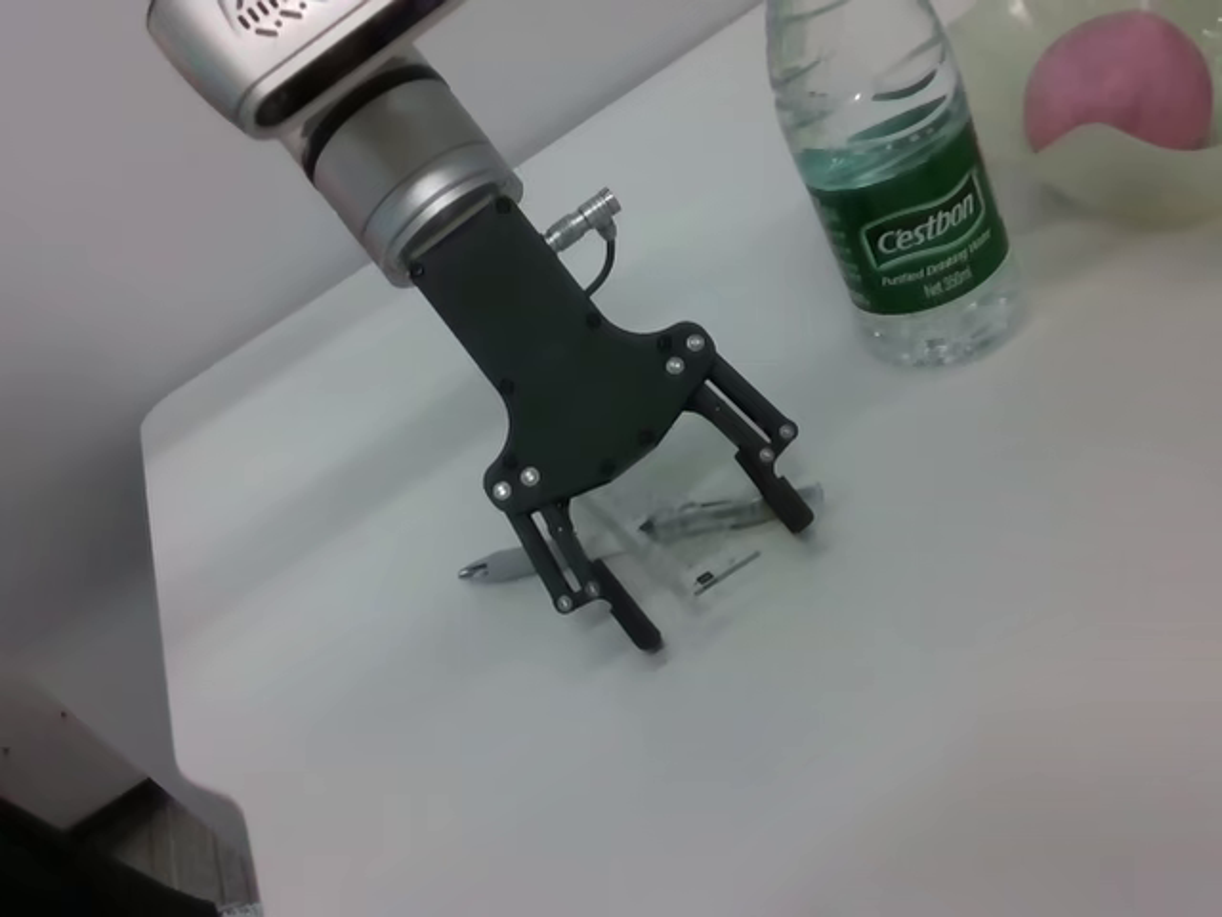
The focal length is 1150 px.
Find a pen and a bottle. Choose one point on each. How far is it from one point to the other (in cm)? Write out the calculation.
Pen: pixel (716, 512), depth ~ 42.1 cm
Bottle: pixel (911, 191), depth ~ 38.4 cm
Offset in the image plane ~ 12.4 cm
Depth offset = 42.1 - 38.4 = 3.7 cm
Total distance = sqrt(offset in the image plane**2 + depth offset**2) = sqrt(12.4**2 + 3.7**2) = 12.9 cm
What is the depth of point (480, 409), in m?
0.574
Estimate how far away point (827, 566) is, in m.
0.381
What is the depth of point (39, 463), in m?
0.786
